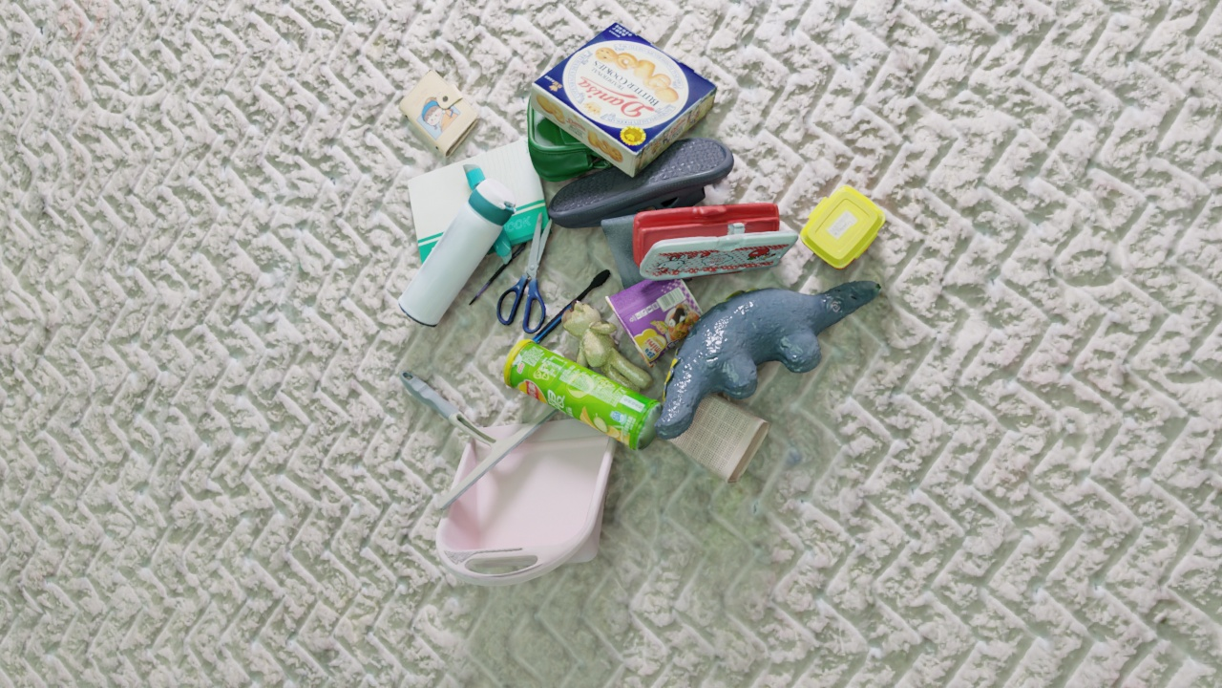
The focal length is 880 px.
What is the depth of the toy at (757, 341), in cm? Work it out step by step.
Edges: (663, 393), (881, 285)
True size across the view ≈ 30.4 cm
Size in the image = √((881 − 663)² + (393 − 285)²) = 243 px
Distance from the camera = focal length × true size ÷ size in the image = 880 × 30.4 ÷ 243 = 110.1 cm
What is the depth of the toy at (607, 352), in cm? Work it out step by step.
Edges: (576, 302), (637, 391)
True size across the view ≈ 14.7 cm
Size in the image = √((637 − 576)² + (391 − 302)²) = 108 px
Distance from the camera = focal length × true size ÷ size in the image = 880 × 14.7 ÷ 108 = 119.8 cm
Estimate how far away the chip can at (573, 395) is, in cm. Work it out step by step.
Edges: (507, 356), (655, 430)
True size across the view ≈ 22.1 cm
Size in the image = √((655 − 507)² + (430 − 356)²) = 165 px
Distance from the camera = focal length × true size ÷ size in the image = 880 × 22.1 ÷ 165 = 117.9 cm
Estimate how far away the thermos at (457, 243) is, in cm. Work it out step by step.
Edges: (504, 186), (412, 319)
True size across the view ≈ 22.8 cm
Size in the image = √((504 − 412)² + (319 − 186)²) = 162 px
Distance from the camera = focal length × true size ÷ size in the image = 880 × 22.8 ÷ 162 = 123.9 cm
